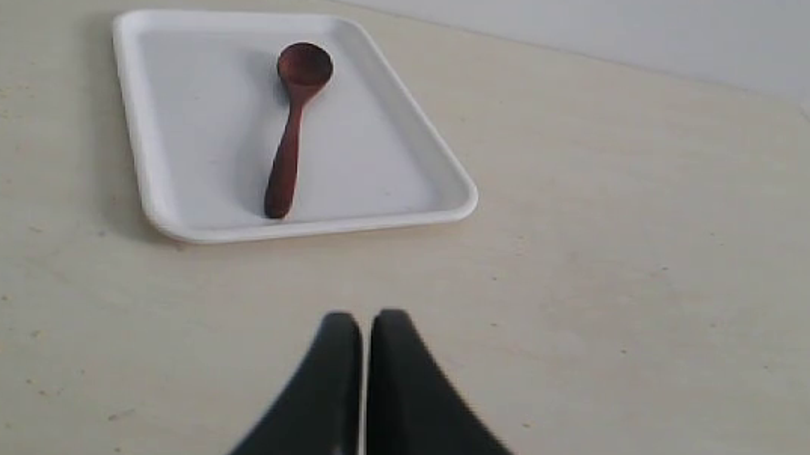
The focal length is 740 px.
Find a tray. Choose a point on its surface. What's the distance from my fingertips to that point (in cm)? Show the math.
Where the fingertips would meet: pixel (369, 362), depth: about 12.0 cm
Tray: pixel (205, 106), depth: about 48.7 cm
Ahead = object depth - fingertip depth = 48.7 - 12.0 = 36.7 cm
Right of the fingertips: about -10.8 cm
Down from the fingertips: about -7.1 cm
Straight-line distance = sqrt(ahead^2 + right^2 + down^2) = sqrt(36.7^2 + (-10.8)^2 + (-7.1)^2) = 38.9 cm
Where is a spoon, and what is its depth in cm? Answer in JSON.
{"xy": [303, 65], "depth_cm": 52.0}
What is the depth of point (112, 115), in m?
0.462
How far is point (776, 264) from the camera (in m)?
0.470
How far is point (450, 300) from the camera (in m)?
0.386
